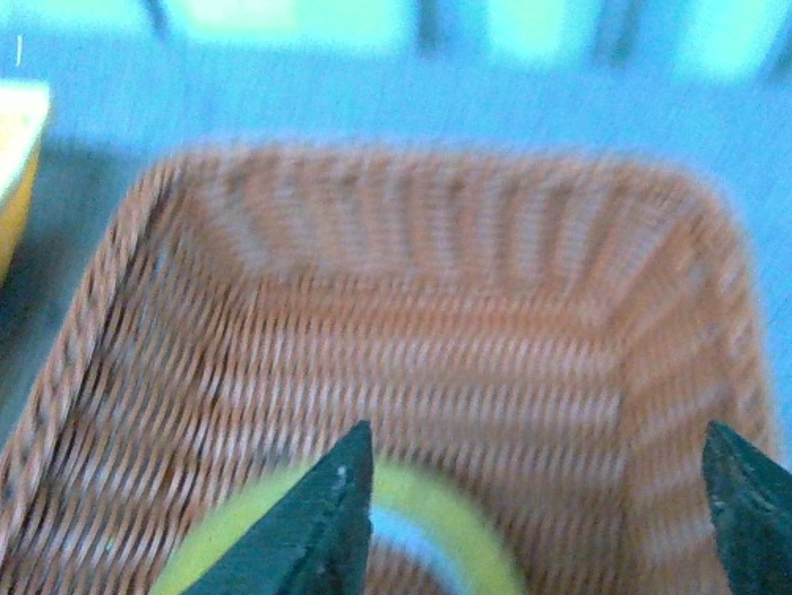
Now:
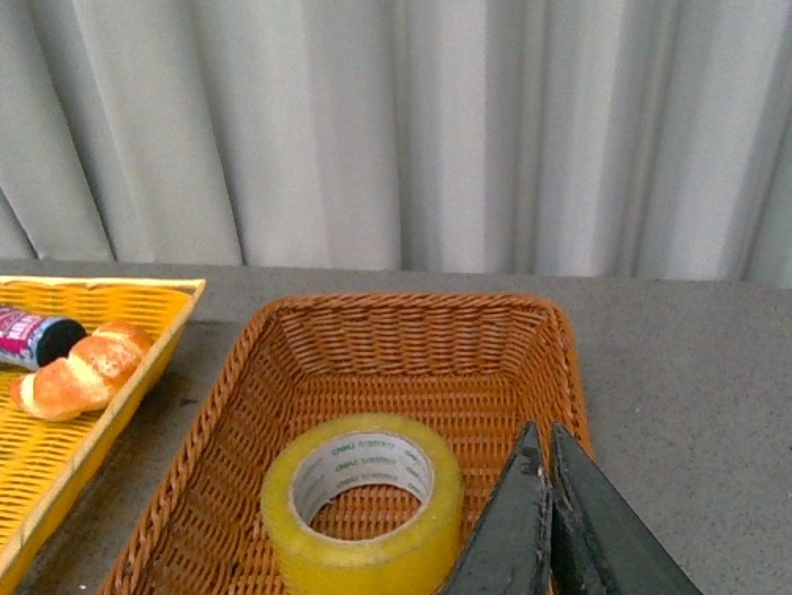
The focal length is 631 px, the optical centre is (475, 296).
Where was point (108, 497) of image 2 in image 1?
out of view
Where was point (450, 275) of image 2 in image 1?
[499, 67]
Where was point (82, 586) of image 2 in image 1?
out of view
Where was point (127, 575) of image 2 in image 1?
out of view
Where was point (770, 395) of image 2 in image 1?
out of view
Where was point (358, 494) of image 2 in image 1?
hidden
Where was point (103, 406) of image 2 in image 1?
out of view
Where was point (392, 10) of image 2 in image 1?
out of view
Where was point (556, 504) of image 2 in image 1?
on the gripper
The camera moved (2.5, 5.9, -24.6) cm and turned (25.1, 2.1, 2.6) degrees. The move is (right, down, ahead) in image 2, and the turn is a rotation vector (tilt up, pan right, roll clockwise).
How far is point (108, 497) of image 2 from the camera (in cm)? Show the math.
In image 1: out of view, so can't triangulate
Estimated depth ≈ 41.9 cm
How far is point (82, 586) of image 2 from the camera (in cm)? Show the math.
In image 1: out of view, so can't triangulate
Estimated depth ≈ 36.4 cm
